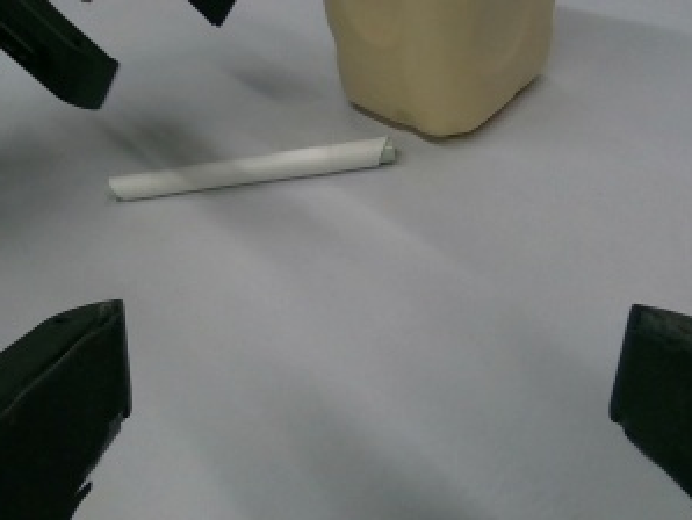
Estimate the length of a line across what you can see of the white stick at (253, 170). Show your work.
Real span: about 13.9 cm
Edges: (115, 190), (393, 150)
Apparent span = sqrt((393 - 115)^2 + (190 - 150)^2) = 281 px
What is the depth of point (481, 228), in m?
0.197
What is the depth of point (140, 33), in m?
0.390
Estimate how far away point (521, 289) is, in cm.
17.7
